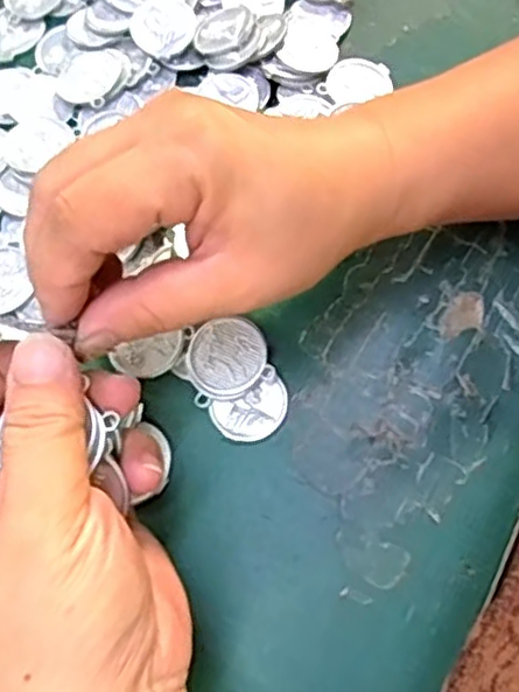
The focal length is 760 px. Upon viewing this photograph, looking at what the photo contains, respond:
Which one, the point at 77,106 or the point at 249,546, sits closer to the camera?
the point at 249,546

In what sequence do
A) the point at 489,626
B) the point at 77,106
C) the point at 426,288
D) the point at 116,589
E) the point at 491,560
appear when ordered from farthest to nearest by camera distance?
the point at 77,106 → the point at 426,288 → the point at 491,560 → the point at 489,626 → the point at 116,589

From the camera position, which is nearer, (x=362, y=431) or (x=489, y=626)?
(x=489, y=626)

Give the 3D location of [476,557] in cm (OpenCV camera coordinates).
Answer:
(7.6, 7.2, 27.0)

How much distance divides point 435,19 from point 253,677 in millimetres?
281

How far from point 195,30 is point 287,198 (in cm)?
15.7

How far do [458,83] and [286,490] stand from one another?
15.6cm

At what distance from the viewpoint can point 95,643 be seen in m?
0.198

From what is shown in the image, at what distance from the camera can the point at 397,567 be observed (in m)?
0.272

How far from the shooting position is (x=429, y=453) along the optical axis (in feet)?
0.921

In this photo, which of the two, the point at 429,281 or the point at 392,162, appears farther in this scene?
the point at 429,281

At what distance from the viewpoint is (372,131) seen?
24.1cm

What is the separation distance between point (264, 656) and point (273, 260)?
0.440 feet

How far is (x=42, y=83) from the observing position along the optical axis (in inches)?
13.51

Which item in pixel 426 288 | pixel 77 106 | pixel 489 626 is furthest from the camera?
pixel 77 106

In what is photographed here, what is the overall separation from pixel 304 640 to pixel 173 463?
0.247 ft

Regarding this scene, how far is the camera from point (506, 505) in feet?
0.902

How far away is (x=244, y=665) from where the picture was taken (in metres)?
0.269

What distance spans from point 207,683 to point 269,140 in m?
0.178

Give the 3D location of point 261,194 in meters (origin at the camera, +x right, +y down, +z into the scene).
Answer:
(0.001, -0.044, 0.215)

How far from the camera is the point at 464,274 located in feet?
0.976

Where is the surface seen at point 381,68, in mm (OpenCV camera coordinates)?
(55, -125, 327)

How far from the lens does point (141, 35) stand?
1.106ft
